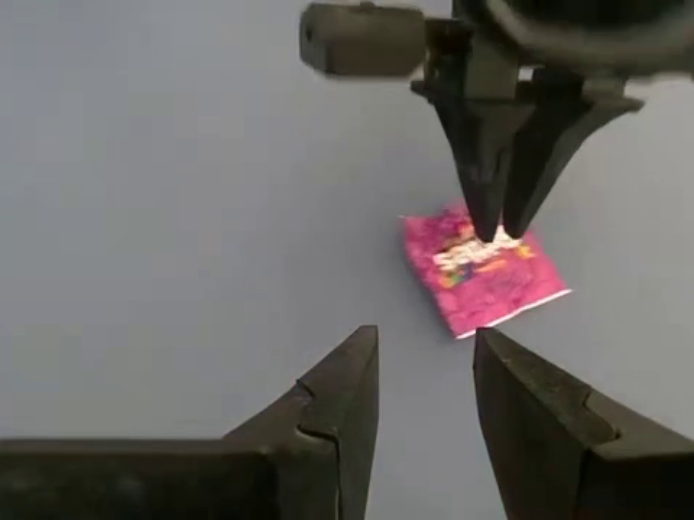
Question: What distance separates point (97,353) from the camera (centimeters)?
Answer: The depth is 20.2 centimeters.

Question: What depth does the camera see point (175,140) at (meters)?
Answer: Point (175,140) sits about 0.259 meters away.

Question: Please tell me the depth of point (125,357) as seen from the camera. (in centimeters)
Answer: Around 20.3 centimeters.

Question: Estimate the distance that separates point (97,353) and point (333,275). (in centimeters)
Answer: I get 10.6 centimeters.

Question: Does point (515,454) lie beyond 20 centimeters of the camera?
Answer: no

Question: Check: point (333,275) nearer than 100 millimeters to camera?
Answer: no

